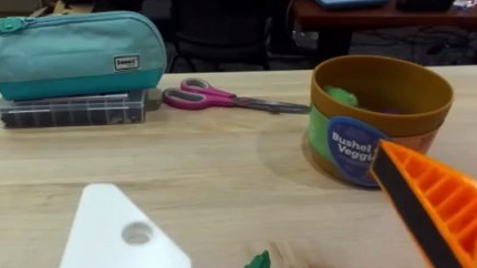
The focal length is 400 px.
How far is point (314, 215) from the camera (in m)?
0.407
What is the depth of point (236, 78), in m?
0.679
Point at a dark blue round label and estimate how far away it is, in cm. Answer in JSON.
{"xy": [354, 136], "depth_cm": 39.8}
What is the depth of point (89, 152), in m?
0.508
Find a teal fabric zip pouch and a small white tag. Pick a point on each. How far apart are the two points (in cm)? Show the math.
Teal fabric zip pouch: pixel (64, 54), depth ≈ 55.7 cm
Small white tag: pixel (126, 62), depth ≈ 56.7 cm
Offset across the image ≈ 8.5 cm
Depth offset = 56.7 - 55.7 = 1.0 cm
Straight-line distance = √(offset across the image² + depth offset²) = √(8.5² + 1.0²) = 8.6 cm
